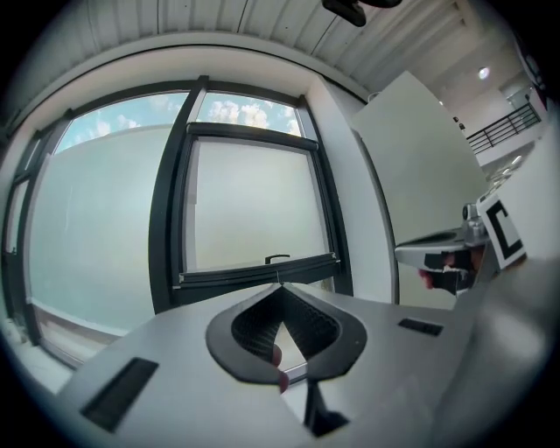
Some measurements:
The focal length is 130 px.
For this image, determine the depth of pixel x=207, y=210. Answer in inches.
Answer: 23.6 in
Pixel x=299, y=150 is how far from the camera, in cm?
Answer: 87.3 cm
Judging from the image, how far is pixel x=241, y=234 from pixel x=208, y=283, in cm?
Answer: 27.5 cm
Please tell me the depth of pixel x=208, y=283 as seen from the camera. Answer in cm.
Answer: 47.5 cm
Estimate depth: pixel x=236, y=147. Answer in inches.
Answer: 28.8 in
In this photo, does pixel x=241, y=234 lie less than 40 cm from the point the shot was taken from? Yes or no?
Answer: no
